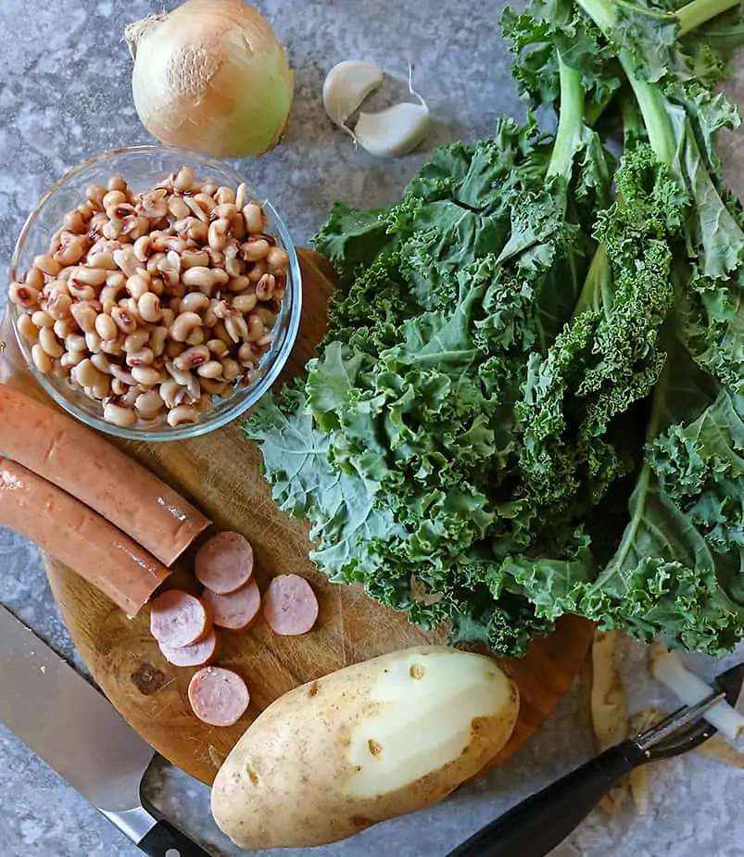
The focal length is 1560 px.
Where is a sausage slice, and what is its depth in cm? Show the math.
Position in the image: (218, 696)
Edges: (194, 674), (242, 715)
Size in pixels = sqrt((242 - 194)**2 + (715 - 674)**2) = 63 px
Actual size ~ 3.1 cm
Depth = focal length * actual size / size in pixels = 1560 * 3.1 / 63 = 76.8 cm
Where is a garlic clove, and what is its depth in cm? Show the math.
Position in the image: (393, 129)
Edges: (357, 140), (430, 118)
Size in pixels = sqrt((430 - 357)**2 + (140 - 118)**2) = 76 px
Actual size ~ 3.8 cm
Depth = focal length * actual size / size in pixels = 1560 * 3.8 / 76 = 78.0 cm
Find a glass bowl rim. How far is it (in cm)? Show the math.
Position in the image: (262, 380)
Edges: (101, 152), (218, 427)
Size in pixels = sqrt((218 - 101)**2 + (427 - 152)**2) = 299 px
Actual size ~ 14.0 cm
Depth = focal length * actual size / size in pixels = 1560 * 14.0 / 299 = 73.0 cm
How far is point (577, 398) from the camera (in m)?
0.661
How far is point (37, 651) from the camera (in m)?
0.768
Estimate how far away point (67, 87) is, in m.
0.794
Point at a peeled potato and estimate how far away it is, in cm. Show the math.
Position in the image: (364, 746)
Edges: (214, 812), (511, 682)
Size in pixels = sqrt((511 - 214)**2 + (812 - 682)**2) = 324 px
Actual size ~ 14.9 cm
Depth = focal length * actual size / size in pixels = 1560 * 14.9 / 324 = 71.7 cm
